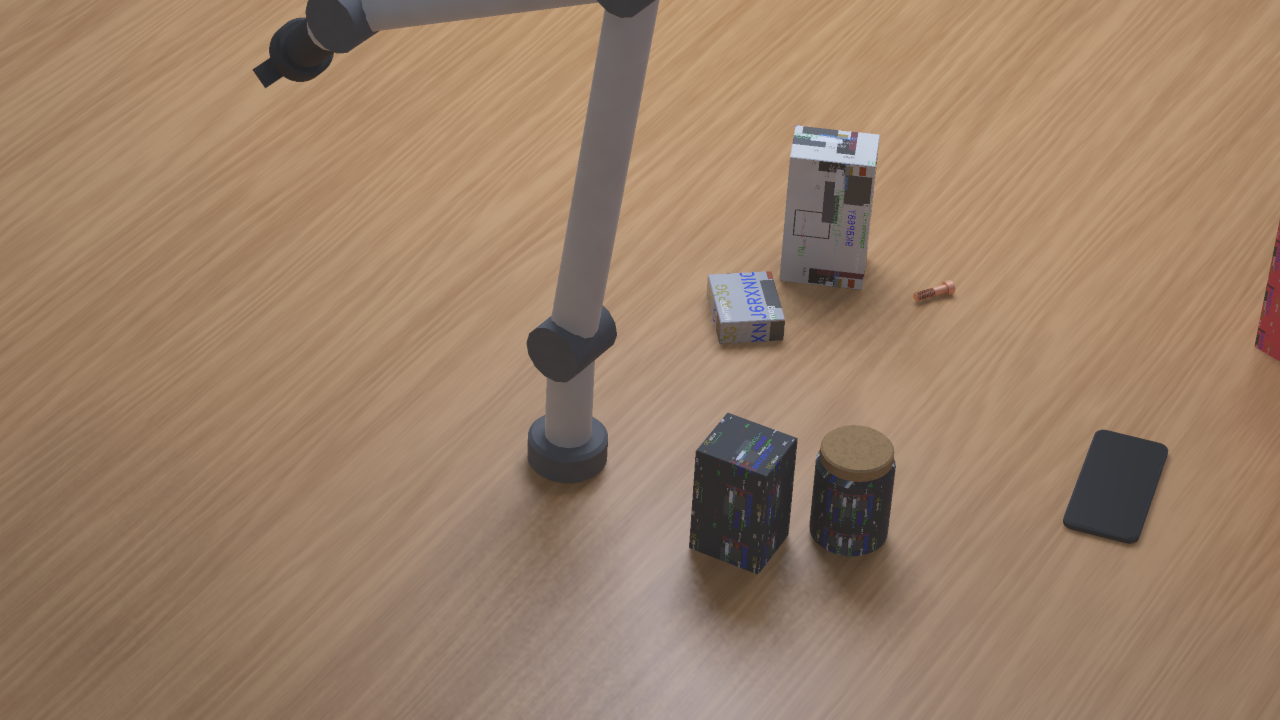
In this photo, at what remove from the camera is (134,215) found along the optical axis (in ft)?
12.075

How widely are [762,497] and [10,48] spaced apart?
4.000 feet

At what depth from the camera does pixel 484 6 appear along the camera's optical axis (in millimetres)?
3049

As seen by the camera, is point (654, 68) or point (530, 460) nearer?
point (530, 460)

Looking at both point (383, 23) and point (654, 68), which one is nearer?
point (383, 23)

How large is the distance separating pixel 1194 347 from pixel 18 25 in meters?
1.428

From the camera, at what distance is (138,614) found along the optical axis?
3.185m

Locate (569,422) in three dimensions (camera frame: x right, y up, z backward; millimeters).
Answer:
(-70, -62, -3328)

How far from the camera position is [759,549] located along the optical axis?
3.245 meters

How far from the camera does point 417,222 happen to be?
3.693m

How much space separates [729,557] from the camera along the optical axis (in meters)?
3.271

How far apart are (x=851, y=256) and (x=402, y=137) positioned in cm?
55.8

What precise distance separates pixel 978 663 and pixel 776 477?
26.0cm

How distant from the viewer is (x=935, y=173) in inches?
149.96

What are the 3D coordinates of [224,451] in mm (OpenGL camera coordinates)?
(-417, -92, -3376)

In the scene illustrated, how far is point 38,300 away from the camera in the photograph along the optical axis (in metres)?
3.555

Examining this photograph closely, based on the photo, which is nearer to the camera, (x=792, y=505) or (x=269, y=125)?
(x=792, y=505)
